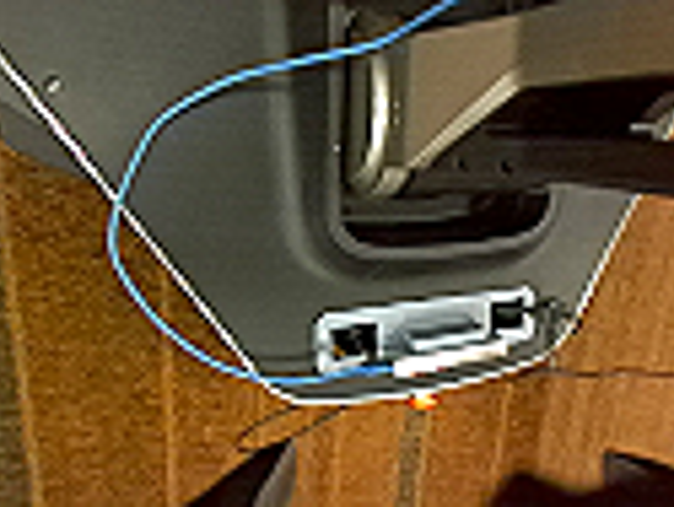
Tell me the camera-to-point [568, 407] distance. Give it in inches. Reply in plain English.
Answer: The depth of point [568, 407] is 41.6 inches.
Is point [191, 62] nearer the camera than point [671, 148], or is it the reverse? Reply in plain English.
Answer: Of point [191, 62] and point [671, 148], the shallower in depth is point [671, 148].
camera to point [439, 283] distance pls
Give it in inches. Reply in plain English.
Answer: From the viewpoint of this photo, point [439, 283] is 17.3 inches away.
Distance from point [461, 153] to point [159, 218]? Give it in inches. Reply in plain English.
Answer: Point [461, 153] lies at a distance from point [159, 218] of about 8.3 inches.
